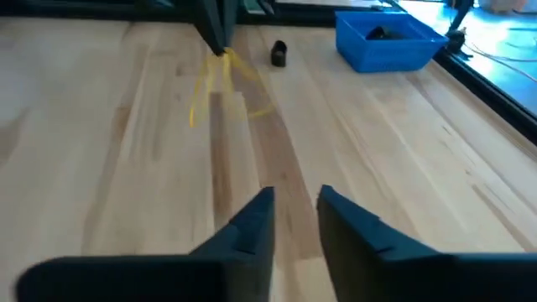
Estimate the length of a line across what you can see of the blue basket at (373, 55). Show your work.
Real span ~ 16.5 cm
Edges: (336, 41), (445, 41)
Apparent span = 445 - 336 = 109 px
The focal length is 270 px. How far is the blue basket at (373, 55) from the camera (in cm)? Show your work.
Distance = focal length * real span / apparent span = 270 * 16.5 / 109 = 40.9 cm
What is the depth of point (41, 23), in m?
0.434
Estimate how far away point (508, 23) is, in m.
3.345
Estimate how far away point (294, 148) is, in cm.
29.8
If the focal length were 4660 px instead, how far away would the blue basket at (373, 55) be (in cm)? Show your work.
Distance = focal length * real span / apparent span = 4660 * 16.5 / 109 = 705.4 cm
